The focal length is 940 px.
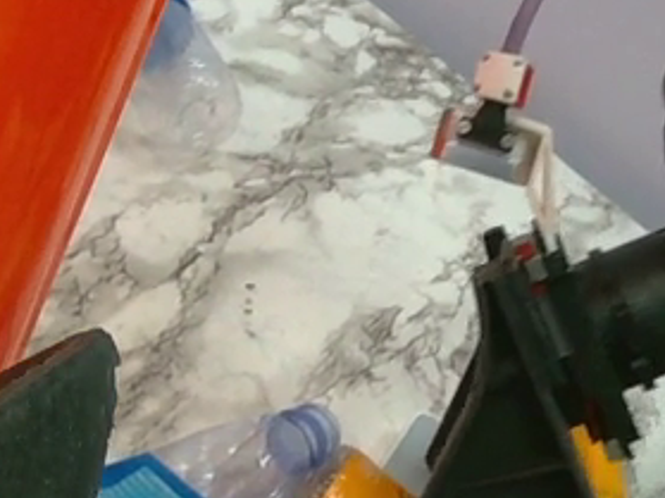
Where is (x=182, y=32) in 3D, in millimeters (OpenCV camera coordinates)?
(-100, -147, 646)

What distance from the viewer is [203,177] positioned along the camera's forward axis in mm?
611

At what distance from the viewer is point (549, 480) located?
339 millimetres

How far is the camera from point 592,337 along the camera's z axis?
0.34 meters

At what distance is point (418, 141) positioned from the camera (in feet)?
2.44

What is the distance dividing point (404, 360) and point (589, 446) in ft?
0.62

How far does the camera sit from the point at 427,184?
70.8 centimetres

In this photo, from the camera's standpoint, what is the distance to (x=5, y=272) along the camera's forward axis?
0.27 m

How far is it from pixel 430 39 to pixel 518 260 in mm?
599

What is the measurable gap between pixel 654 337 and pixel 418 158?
39.6 centimetres

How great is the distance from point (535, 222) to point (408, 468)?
0.17 metres

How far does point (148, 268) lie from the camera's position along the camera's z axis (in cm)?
54.0

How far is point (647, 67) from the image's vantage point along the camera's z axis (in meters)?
0.78

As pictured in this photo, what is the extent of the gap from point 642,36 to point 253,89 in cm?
33.6

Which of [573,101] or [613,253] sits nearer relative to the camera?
[613,253]

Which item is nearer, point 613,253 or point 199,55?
point 613,253

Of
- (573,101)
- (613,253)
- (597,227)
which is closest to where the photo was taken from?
(613,253)

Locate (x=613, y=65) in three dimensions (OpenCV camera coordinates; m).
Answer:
(0.247, -0.161, 0.797)

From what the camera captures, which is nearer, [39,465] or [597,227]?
[39,465]

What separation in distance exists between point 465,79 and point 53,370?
2.613ft

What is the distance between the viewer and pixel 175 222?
572 mm

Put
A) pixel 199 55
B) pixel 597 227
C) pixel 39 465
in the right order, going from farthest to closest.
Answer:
pixel 597 227 → pixel 199 55 → pixel 39 465

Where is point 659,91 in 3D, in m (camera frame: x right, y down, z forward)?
(0.283, -0.136, 0.782)
